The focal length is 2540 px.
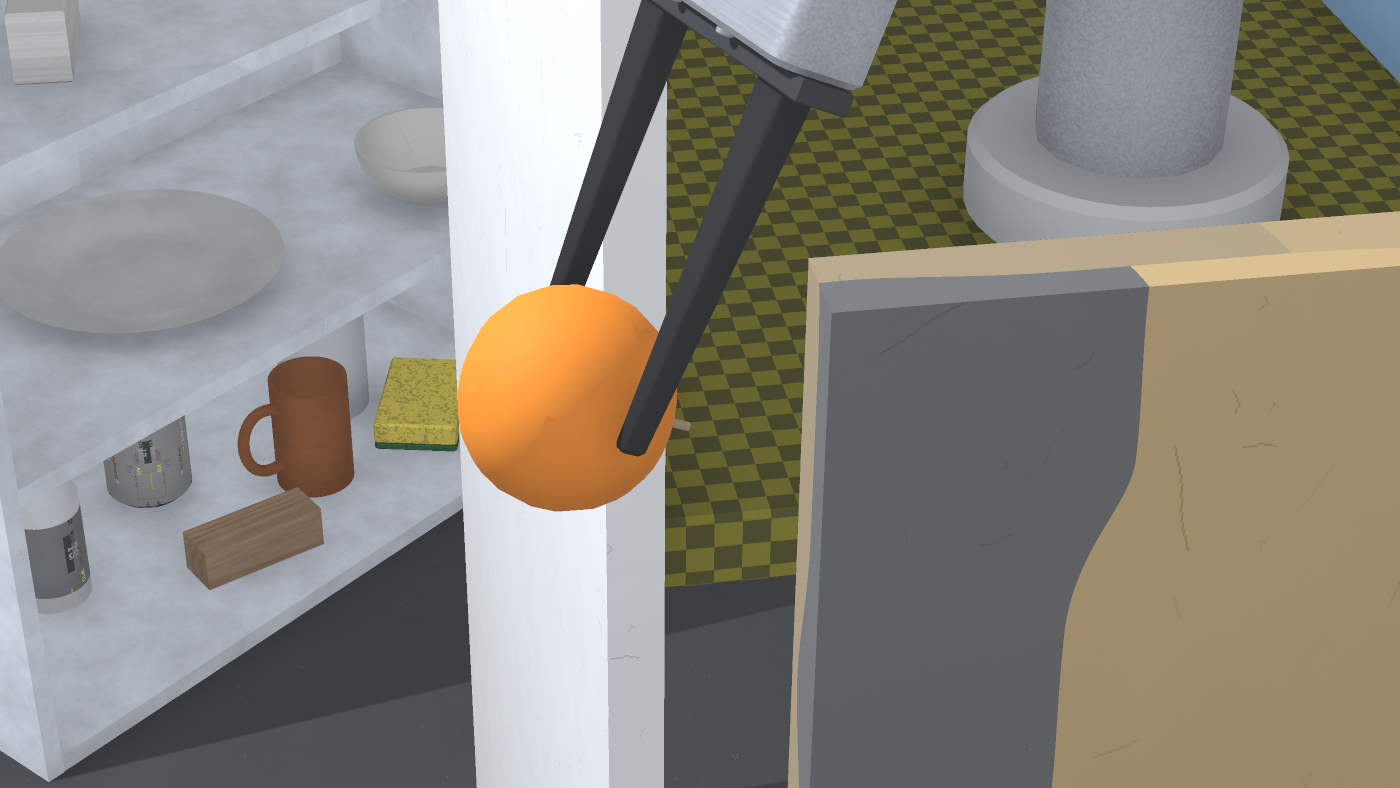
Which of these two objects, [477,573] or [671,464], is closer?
[671,464]

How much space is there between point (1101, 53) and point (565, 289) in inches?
15.00

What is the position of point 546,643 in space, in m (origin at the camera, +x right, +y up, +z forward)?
(-0.068, -0.111, 1.132)

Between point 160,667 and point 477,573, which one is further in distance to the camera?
point 160,667

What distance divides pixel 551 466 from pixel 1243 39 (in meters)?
0.644

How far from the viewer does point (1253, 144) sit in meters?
1.033

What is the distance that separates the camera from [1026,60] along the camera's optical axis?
3.861 feet

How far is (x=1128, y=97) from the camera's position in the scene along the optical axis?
98.9 cm

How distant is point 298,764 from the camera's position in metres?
1.911

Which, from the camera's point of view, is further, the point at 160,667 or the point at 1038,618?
the point at 160,667

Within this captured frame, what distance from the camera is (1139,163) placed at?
3.292 ft

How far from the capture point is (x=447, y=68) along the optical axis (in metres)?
1.466

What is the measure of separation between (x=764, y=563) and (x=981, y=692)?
37.2cm

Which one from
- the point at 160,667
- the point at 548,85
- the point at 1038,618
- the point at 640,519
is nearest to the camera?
the point at 1038,618

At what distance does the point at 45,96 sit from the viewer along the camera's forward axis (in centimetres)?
173.1

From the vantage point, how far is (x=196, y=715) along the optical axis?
6.420 feet

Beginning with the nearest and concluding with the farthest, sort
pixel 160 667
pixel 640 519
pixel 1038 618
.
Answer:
pixel 1038 618 → pixel 640 519 → pixel 160 667

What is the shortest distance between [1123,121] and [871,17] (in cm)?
40.7

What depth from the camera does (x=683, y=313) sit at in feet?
2.094

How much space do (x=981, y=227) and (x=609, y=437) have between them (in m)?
0.411

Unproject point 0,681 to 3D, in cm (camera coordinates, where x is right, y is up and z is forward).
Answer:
(-51.4, -21.1, 187.1)

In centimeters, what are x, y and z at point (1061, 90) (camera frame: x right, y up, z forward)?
(14.3, 12.0, 100.6)

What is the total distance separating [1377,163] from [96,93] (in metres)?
0.957
